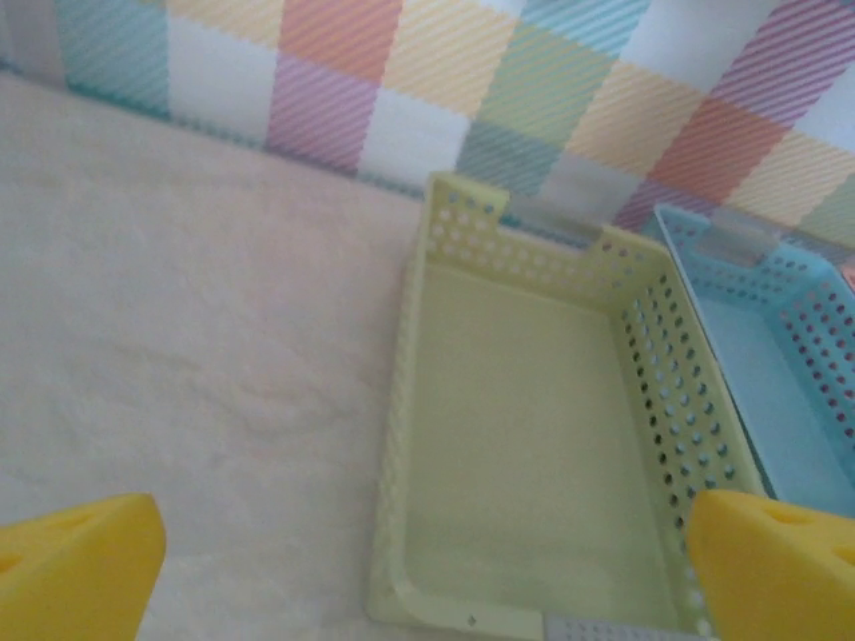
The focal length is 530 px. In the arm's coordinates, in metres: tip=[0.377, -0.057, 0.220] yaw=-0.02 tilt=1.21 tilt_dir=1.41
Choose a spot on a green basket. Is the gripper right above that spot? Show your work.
Green basket: at (398, 441)
Spot straight below the gripper: below the image
Offset right in the image ≈ 0.032 m
Offset up in the image ≈ 0.085 m
Image right, in the arm's axes = (cos(yaw), sin(yaw)) = (cos(-0.02), sin(-0.02)) = (1.000, -0.020)
Image up, in the arm's axes = (-sin(yaw), cos(yaw)) = (0.020, 1.000)
Move = offset right × image right + offset up × image up = 0.032 × (1.000, -0.020) + 0.085 × (0.020, 1.000) = (0.034, 0.084) m
New position = tip + move = (0.377, -0.057) + (0.034, 0.084) = (0.411, 0.027) m
Length of the move = √(0.034² + 0.084²) = 0.091 m
Lined up (within 0.02 m)? 0.091 ≥ 0.02, so no
